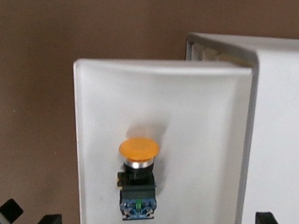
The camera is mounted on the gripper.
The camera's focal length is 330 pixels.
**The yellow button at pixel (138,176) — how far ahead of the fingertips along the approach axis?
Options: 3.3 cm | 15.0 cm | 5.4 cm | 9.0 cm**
15.0 cm

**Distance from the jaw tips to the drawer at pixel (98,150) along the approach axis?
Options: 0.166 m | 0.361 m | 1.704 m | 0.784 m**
0.166 m

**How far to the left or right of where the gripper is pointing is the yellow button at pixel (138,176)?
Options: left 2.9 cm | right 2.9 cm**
left 2.9 cm

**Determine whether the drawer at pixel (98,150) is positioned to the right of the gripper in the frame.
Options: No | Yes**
No

